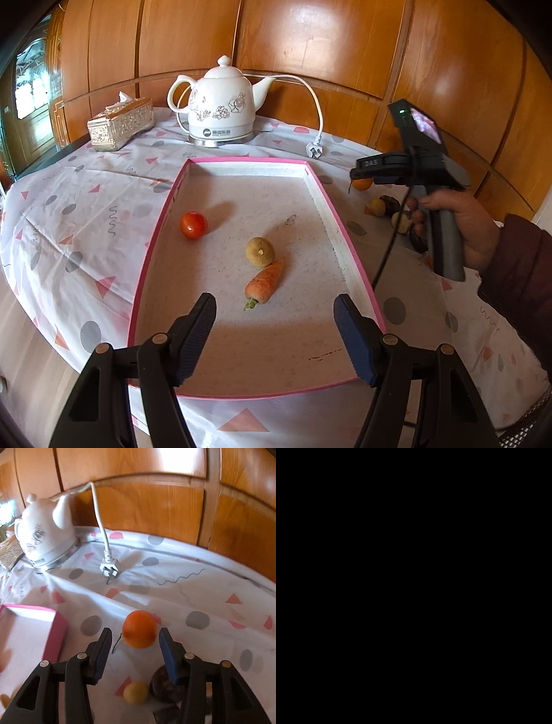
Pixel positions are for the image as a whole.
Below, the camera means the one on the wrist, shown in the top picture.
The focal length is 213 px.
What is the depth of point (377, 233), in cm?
26.9
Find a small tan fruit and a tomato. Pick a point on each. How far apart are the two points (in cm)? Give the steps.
Small tan fruit: at (261, 251), depth ≈ 18.5 cm
Tomato: at (193, 225), depth ≈ 19.9 cm
Offset across the image ≈ 7.2 cm
Depth offset = 19.9 − 18.5 = 1.4 cm
Total distance = √(offset across the image² + depth offset²) = √(7.2² + 1.4²) = 7.3 cm
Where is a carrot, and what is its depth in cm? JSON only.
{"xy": [265, 283], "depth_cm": 16.6}
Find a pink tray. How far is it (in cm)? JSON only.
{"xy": [345, 238], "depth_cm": 20.8}
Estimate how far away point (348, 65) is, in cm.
33.6
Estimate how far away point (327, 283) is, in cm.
19.8
